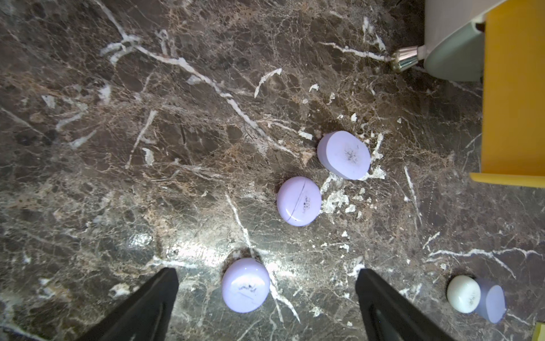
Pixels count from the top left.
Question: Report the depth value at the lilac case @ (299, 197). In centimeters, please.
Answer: 19.5 cm

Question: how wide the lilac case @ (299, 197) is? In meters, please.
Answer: 0.048 m

